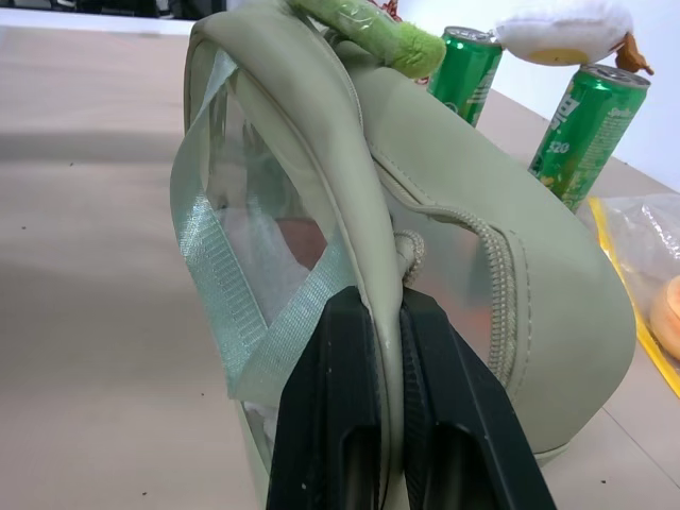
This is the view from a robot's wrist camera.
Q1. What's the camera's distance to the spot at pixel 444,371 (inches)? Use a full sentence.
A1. Measured from the camera, the spot at pixel 444,371 is 2.6 inches away.

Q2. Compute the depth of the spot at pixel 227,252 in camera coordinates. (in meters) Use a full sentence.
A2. Seen from the camera, the spot at pixel 227,252 lies at a depth of 0.159 meters.

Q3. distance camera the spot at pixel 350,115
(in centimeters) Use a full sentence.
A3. In camera coordinates, the spot at pixel 350,115 has a depth of 10.9 centimeters.

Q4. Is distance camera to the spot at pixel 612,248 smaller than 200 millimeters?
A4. No.

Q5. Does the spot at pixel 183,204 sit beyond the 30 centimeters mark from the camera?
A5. No.

